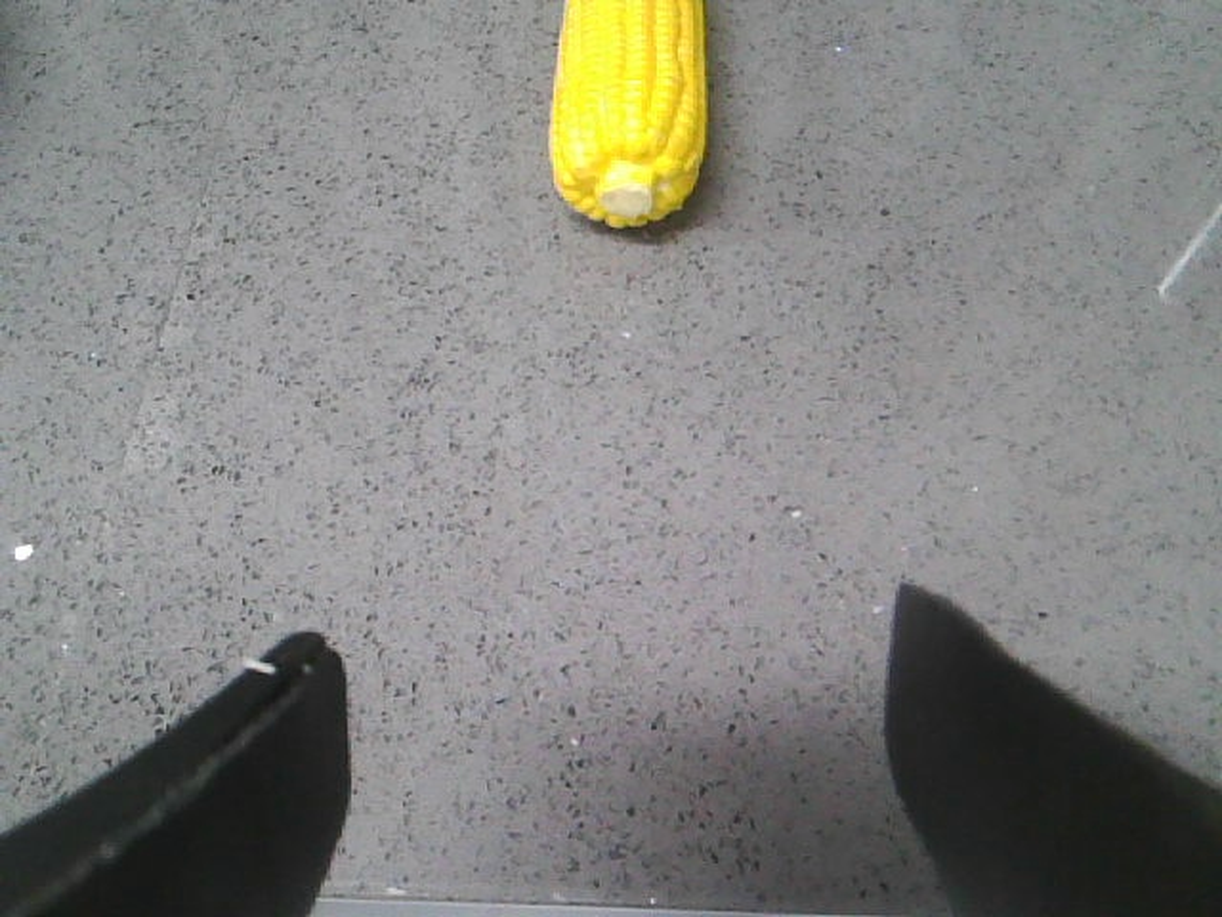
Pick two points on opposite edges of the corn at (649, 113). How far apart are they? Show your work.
True size ≈ 4.9 cm
Endpoints: (552, 113), (705, 113)
Apparent size = 705 - 552 = 153 px
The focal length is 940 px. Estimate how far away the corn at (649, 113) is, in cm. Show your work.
Distance = focal length × true size / apparent size = 940 × 4.9 / 153 = 30.1 cm
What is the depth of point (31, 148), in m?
0.337
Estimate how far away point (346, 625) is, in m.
0.257
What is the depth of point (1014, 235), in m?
0.321
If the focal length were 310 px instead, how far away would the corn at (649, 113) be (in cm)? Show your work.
Distance = focal length × true size / apparent size = 310 × 4.9 / 153 = 9.9 cm
